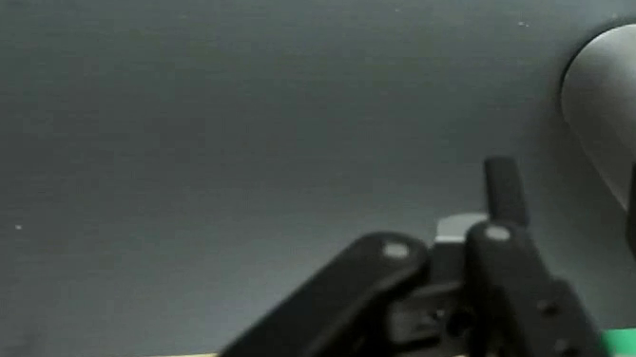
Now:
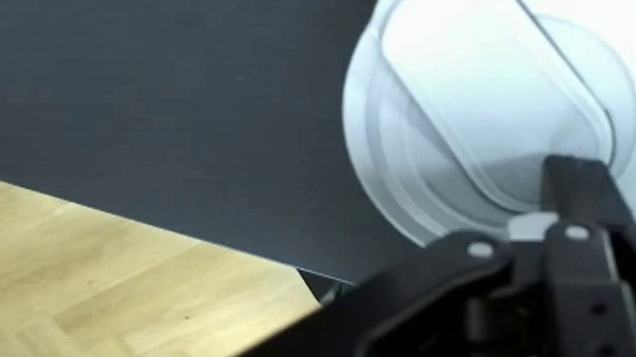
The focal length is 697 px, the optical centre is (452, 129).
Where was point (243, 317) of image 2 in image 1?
hidden
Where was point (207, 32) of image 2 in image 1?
[438, 199]
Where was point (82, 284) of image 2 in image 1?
hidden
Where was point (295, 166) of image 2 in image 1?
hidden
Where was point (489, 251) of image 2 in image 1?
on the gripper
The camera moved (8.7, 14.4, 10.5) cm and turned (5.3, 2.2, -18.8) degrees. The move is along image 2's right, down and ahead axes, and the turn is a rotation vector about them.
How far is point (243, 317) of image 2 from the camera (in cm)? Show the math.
Same point in image 1: hidden, so can't triangulate
Depth by eye ≈ 140.7 cm
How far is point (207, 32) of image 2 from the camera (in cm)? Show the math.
Same point in image 1: (438, 199)
Lens distortion: small
With the camera's turn undone = (438, 199) rotated by (-5.3, -2.2, 18.8) degrees = (379, 251)
Shift in y = 251 − 32 = 219 px
Pixels from centre = 251 − 129 = 122 px
Depth = (focal length × move down − pixels from centre × move ahead) ÷ shift = (697 × 14.4 − 122 × 10.5) ÷ 219 = (10036.8 − 1281) ÷ 219 = 8755.8 ÷ 219 = 40.0 cm
